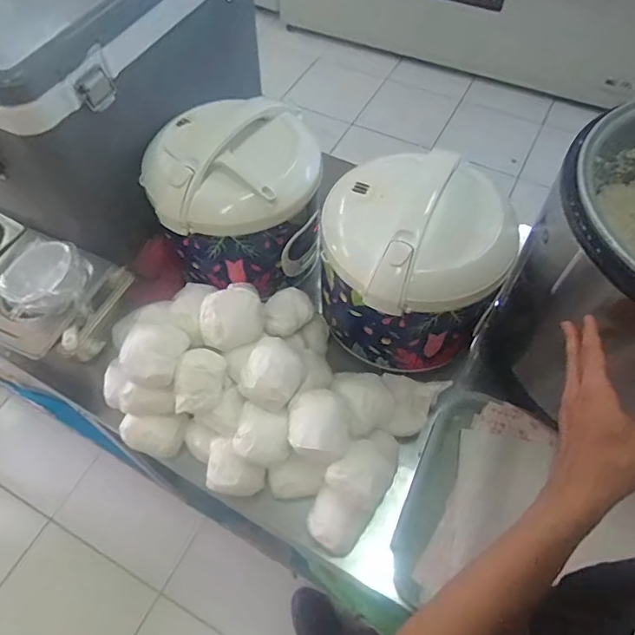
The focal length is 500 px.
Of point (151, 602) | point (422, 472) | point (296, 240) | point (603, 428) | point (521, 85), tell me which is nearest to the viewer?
point (603, 428)

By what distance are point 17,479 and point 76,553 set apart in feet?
1.356

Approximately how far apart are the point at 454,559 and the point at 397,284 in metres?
0.338

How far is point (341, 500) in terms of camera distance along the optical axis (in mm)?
601

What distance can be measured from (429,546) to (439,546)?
0.038 ft

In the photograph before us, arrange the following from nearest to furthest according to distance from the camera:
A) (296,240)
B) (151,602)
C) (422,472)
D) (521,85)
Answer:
(422,472) < (296,240) < (151,602) < (521,85)

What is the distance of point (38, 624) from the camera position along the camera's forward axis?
1333mm

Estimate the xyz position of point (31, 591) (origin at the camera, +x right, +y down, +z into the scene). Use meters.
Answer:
(-0.788, 0.755, 1.374)

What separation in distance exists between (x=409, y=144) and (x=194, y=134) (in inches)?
76.35

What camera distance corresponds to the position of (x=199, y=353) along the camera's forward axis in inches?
25.22

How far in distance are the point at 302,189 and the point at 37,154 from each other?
1.186 feet

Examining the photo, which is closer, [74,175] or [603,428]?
[603,428]

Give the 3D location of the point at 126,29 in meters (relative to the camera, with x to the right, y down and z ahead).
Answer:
(-0.237, -0.358, 0.618)

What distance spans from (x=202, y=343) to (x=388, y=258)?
0.272 metres

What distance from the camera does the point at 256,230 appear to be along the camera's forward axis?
0.664m

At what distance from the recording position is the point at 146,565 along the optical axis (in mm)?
1433

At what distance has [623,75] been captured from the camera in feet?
7.524

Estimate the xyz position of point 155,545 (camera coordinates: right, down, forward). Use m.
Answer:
(-0.489, 0.689, 1.507)

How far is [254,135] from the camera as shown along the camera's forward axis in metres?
0.689

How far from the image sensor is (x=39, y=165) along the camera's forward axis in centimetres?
68.1

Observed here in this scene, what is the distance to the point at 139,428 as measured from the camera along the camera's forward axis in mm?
667

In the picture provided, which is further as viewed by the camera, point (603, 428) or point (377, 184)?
point (377, 184)

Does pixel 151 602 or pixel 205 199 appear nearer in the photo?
pixel 205 199
